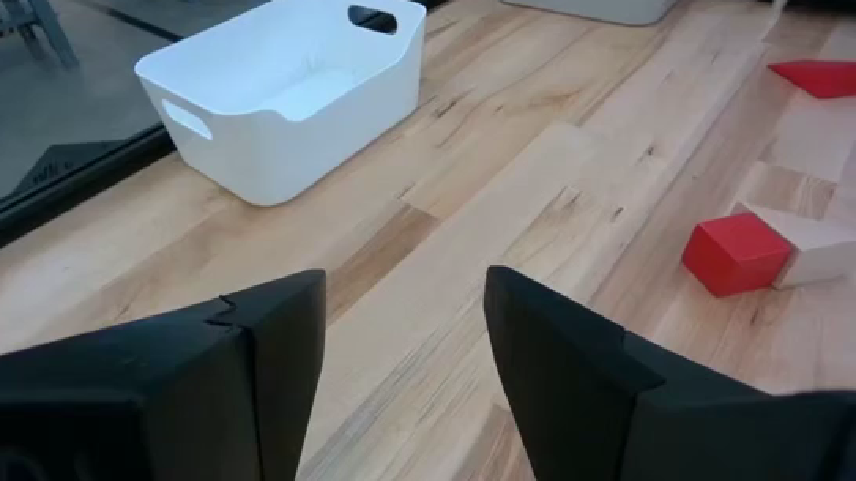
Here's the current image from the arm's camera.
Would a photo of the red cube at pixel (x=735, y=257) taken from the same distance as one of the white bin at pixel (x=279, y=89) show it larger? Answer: no
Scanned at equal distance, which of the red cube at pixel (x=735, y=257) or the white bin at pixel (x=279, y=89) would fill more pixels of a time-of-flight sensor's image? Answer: the white bin
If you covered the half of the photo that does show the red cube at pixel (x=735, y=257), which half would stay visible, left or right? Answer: left
